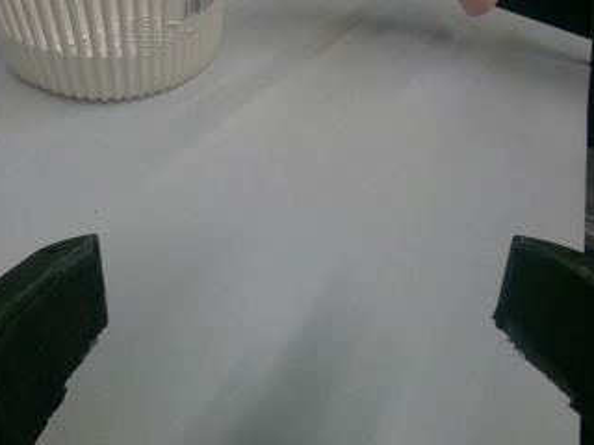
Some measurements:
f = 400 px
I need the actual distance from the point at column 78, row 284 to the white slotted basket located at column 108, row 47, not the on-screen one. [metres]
Best guess: 0.188 metres.

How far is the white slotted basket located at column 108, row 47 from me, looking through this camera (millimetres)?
Roughly 213 millimetres.

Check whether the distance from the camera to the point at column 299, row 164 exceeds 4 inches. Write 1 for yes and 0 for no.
1

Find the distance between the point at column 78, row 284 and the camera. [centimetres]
About 7.3 centimetres from the camera.

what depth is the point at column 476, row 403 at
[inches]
The camera is 6.7 inches from the point at column 476, row 403.

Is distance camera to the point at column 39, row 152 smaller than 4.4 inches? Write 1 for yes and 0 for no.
0

